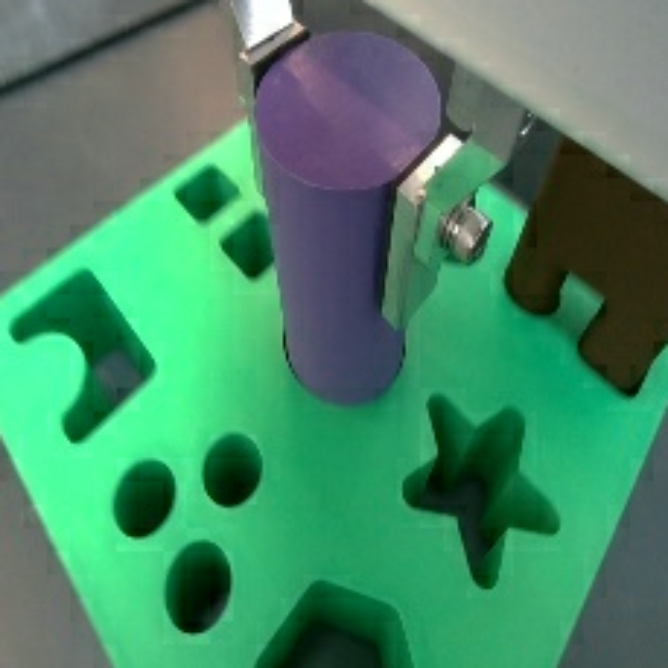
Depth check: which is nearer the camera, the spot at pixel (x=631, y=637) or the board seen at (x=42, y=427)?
The board seen at (x=42, y=427)
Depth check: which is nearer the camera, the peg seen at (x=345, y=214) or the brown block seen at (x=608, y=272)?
The peg
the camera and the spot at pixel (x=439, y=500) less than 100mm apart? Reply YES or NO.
NO
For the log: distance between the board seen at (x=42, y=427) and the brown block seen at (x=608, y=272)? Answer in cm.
21.8cm
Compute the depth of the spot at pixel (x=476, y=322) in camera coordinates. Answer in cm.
20.2cm
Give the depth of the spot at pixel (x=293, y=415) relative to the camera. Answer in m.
0.178m
